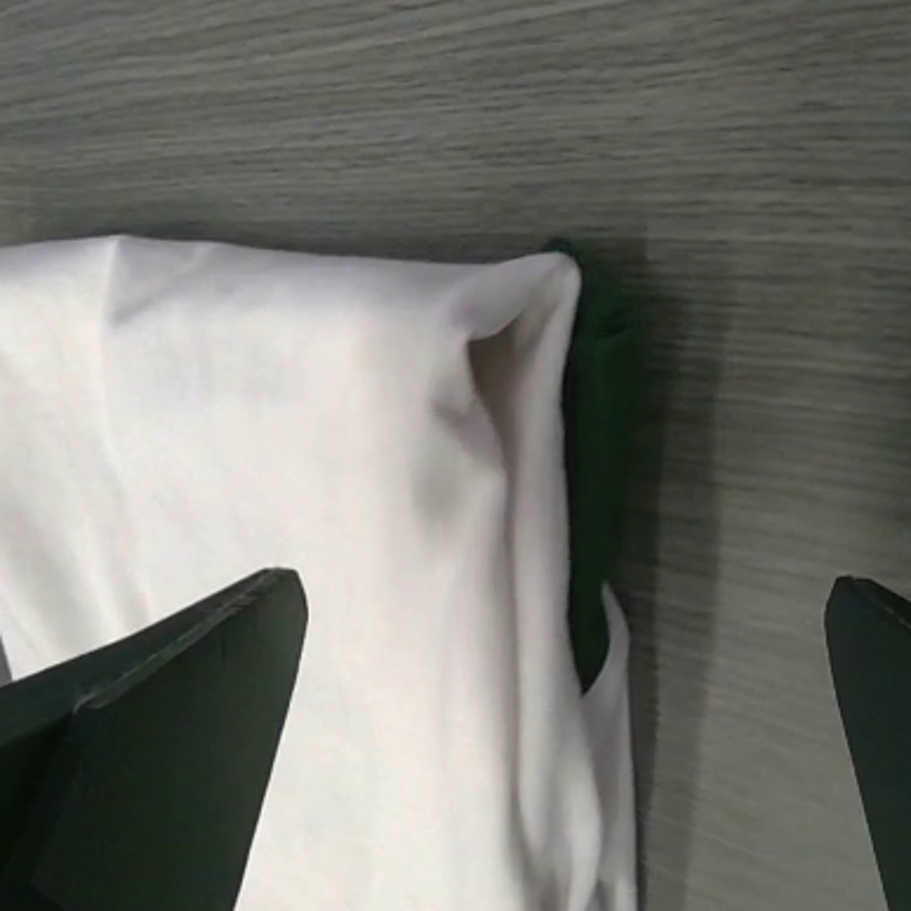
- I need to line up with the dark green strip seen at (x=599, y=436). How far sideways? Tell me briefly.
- Roughly 0.7 cm right for the dark green strip seen at (x=599, y=436).
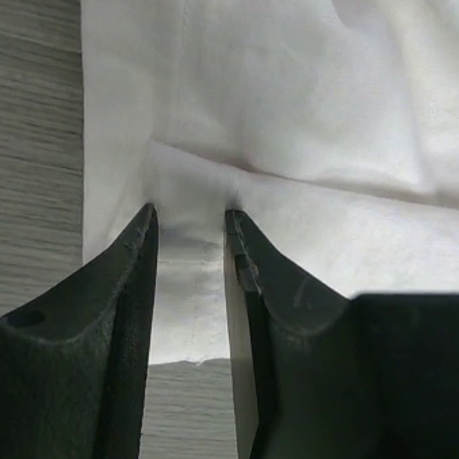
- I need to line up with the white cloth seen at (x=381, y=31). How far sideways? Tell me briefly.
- Roughly 4.8 cm right for the white cloth seen at (x=381, y=31).
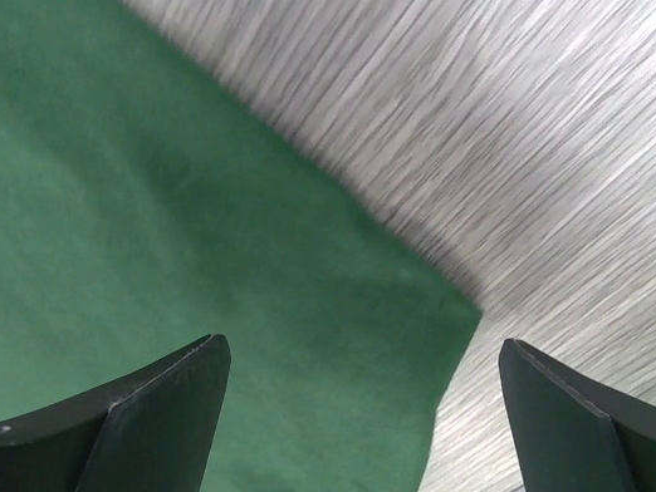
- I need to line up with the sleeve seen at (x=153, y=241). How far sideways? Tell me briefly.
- Roughly 6.8 cm left for the sleeve seen at (x=153, y=241).
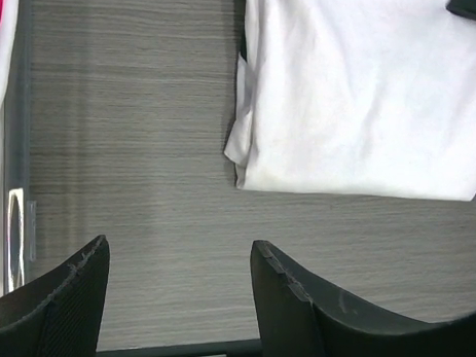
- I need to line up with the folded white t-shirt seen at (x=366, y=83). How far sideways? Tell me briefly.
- Roughly 14.7 cm right for the folded white t-shirt seen at (x=366, y=83).
